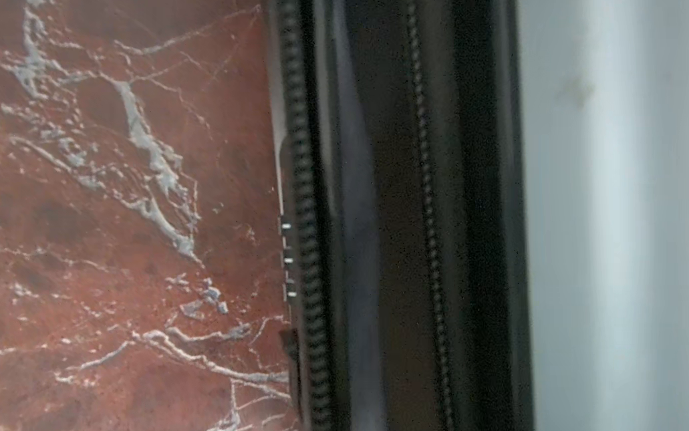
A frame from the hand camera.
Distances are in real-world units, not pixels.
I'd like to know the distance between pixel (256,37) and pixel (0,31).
The distance is about 9.0 cm.
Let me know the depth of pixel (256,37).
I'd estimate 18.5 cm.
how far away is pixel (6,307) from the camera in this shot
Approximately 15.8 cm.
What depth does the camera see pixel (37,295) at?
16.1 cm from the camera.
